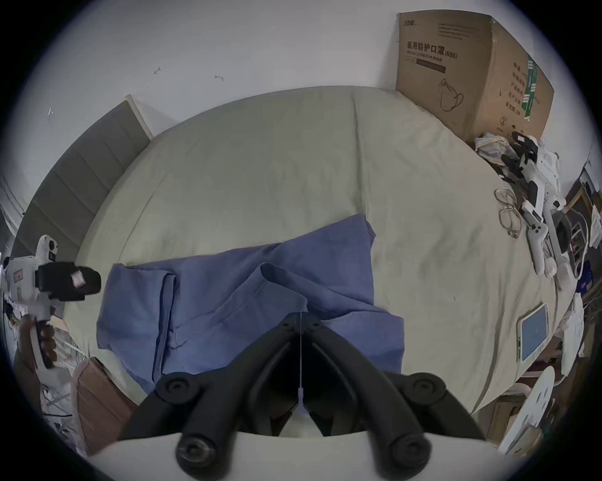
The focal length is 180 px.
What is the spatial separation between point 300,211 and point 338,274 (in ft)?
0.353

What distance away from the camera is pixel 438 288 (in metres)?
0.169

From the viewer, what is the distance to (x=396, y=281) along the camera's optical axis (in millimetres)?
182

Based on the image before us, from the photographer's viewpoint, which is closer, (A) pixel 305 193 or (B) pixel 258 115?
(A) pixel 305 193

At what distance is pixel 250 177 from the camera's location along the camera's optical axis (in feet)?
0.999

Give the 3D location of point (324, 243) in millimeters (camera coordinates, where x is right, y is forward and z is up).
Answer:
(27, 206, -3)

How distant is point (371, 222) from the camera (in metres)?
0.225

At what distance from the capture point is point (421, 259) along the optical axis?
190 mm

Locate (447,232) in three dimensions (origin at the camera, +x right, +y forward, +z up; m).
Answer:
(0.214, 0.203, 0.012)

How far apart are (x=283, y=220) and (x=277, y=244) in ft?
0.134

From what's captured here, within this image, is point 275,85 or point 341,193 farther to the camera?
point 275,85

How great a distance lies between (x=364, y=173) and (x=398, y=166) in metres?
0.077

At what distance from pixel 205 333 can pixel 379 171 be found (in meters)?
0.354

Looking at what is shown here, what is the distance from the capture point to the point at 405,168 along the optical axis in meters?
0.277

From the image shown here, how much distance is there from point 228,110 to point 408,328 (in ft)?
3.025

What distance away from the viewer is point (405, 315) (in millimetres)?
161

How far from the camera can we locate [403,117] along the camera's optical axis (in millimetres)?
407

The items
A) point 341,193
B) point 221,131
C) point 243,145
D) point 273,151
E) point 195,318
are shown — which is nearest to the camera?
point 195,318

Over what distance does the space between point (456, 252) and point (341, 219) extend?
17.7 cm

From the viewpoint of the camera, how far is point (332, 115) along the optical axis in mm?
422

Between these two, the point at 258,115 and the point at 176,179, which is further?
the point at 258,115

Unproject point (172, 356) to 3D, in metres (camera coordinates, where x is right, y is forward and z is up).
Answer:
(-0.166, 0.159, -0.150)

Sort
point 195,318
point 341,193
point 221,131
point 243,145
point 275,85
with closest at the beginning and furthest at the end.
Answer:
point 195,318, point 341,193, point 243,145, point 221,131, point 275,85
